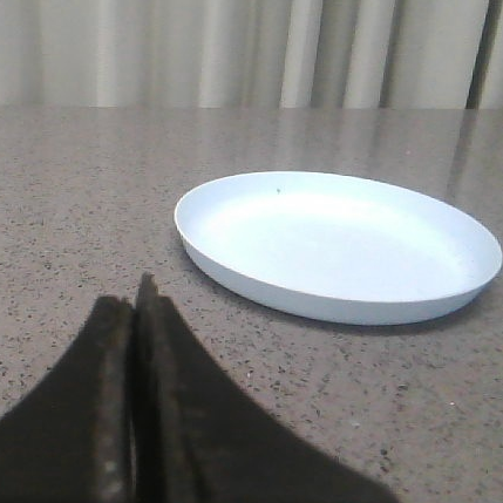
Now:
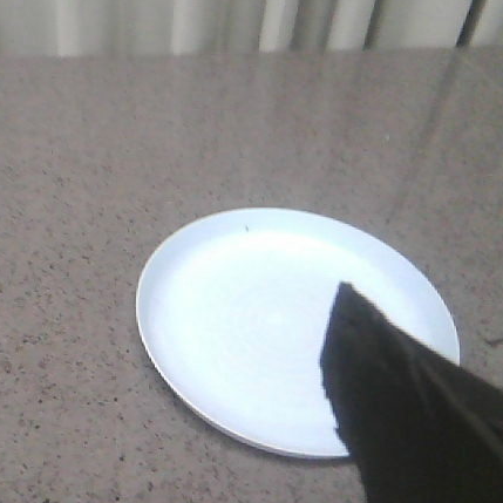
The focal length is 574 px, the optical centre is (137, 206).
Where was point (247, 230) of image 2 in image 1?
[280, 192]
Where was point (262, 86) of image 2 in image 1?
[285, 124]
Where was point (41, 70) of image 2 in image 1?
[81, 113]
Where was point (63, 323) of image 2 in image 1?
[102, 243]
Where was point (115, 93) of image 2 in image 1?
[149, 124]
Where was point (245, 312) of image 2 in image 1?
[281, 242]
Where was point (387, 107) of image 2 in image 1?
[406, 136]
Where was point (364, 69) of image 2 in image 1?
[380, 117]
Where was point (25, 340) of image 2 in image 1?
[64, 251]
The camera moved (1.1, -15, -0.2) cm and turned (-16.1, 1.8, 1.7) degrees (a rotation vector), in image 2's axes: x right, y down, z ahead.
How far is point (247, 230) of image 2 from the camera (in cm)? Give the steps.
In image 1: (280, 192)
Lens distortion: small
Corrected for the turn = (280, 192) rotated by (16.1, -1.8, -1.7) degrees = (264, 22)
Disparity in y = 22 - 230 = -208 px
Pixels from centre = 22 - 206 = -184 px
Depth = (focal length × move down - pixels from centre × move ahead) / disparity = (574 × (-15) - (-184) × (-0.2)) / (-208) = (-8610 - 36.8) / (-208) = -8646.8 / (-208) = 41.6 cm
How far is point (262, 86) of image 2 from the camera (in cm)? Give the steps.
In image 1: (285, 124)
Lens distortion: small
Corrected for the turn = (285, 124) rotated by (16.1, -1.8, -1.7) degrees = (272, -56)
Disparity in y = -56 - 86 = -142 px
Pixels from centre = -56 - 206 = -262 px
Depth = (focal length × move down - pixels from centre × move ahead) / disparity = (574 × (-15) - (-262) × (-0.2)) / (-142) = (-8610 - 52.4) / (-142) = -8662.4 / (-142) = 61.0 cm
